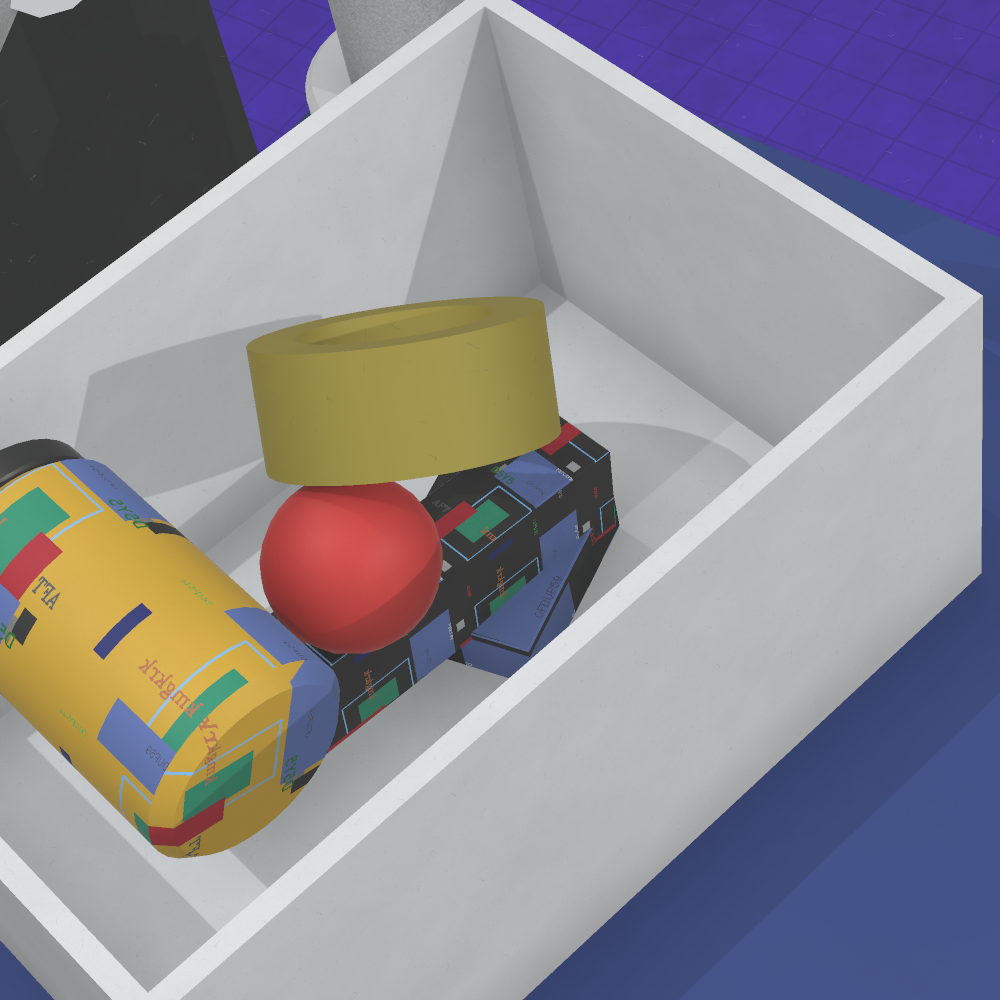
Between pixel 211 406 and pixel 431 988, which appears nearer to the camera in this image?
pixel 431 988

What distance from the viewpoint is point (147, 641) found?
0.83 metres

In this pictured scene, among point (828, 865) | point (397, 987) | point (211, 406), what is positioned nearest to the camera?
point (397, 987)

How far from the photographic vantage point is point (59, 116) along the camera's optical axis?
4.387 ft

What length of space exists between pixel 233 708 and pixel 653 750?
0.16 m

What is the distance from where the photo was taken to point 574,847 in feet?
2.88

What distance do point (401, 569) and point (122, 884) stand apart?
7.41 inches

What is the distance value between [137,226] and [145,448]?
460 millimetres

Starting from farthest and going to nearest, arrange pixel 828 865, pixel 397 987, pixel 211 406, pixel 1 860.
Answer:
pixel 211 406, pixel 828 865, pixel 397 987, pixel 1 860

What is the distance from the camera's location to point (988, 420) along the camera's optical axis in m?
1.04

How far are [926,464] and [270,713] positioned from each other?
0.26 m

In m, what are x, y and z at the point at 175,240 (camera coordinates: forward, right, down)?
(0.943, -0.124, -0.099)

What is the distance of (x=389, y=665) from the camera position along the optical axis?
95.3 cm

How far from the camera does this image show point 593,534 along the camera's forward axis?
1008mm

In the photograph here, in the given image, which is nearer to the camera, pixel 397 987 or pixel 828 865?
pixel 397 987

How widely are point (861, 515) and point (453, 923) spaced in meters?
0.21

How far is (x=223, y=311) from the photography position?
98.4 centimetres

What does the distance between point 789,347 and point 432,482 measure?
0.575 ft

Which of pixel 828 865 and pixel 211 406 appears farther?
pixel 211 406

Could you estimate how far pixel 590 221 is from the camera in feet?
3.43

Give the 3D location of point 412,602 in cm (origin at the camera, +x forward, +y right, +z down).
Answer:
(89.6, -3.2, 3.7)

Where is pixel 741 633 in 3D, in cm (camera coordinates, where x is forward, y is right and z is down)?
(87.8, 8.6, 4.7)

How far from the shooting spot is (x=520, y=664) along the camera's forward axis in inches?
38.79
